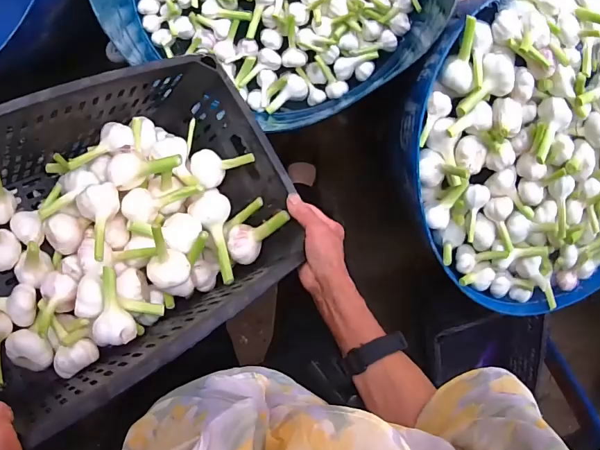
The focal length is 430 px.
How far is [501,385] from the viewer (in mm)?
314

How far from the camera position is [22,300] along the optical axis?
41.4 centimetres

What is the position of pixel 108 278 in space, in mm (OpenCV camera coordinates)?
(-214, 62, 441)

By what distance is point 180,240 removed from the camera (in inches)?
20.56

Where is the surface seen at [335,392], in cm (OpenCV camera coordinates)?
(4.1, 17.4, 42.1)

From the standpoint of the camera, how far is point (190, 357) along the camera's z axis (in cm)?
65.8

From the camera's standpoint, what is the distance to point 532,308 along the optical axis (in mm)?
750

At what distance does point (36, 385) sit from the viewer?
16.72 inches

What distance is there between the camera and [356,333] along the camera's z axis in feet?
1.441

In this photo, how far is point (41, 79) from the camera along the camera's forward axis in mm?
823

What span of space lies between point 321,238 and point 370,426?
31.8 centimetres

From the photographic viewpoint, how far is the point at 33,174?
0.494 metres

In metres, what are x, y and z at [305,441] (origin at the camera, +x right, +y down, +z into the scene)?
(0.006, 0.102, 0.184)
